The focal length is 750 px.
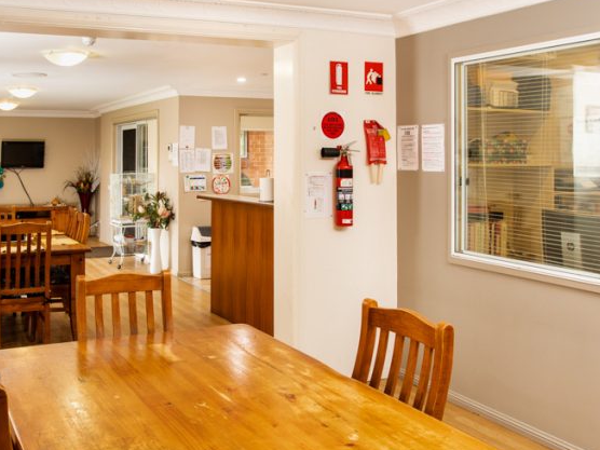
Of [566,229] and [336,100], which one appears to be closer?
[566,229]

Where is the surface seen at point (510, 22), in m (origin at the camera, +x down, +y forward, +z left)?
(-1.01, 3.89, -1.06)

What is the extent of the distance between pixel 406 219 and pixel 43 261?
276cm

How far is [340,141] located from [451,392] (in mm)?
1601

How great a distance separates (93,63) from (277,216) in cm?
351

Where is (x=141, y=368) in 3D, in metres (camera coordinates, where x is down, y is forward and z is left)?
(0.45, 2.32, 0.49)

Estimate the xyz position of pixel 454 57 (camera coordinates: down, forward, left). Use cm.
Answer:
(-91, 423, -85)

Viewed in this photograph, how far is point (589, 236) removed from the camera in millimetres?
3528

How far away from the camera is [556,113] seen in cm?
370

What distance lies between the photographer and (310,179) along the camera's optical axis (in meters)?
4.38

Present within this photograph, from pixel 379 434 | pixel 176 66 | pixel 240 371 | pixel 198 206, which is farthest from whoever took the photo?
pixel 198 206

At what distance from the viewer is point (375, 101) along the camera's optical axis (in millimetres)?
4573

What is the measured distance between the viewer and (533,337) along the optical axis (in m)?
3.80

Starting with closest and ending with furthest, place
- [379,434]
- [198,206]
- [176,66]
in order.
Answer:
[379,434] < [176,66] < [198,206]

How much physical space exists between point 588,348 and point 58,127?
11.4 m

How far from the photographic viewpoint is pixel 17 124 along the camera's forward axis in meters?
12.9

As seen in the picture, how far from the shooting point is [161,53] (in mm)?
6462

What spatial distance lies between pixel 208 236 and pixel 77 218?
2470 mm

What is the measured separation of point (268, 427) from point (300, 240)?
8.52 ft

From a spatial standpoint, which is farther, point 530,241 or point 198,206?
point 198,206

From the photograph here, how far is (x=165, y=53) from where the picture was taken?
646 centimetres

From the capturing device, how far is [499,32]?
396cm

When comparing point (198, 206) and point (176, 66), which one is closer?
point (176, 66)
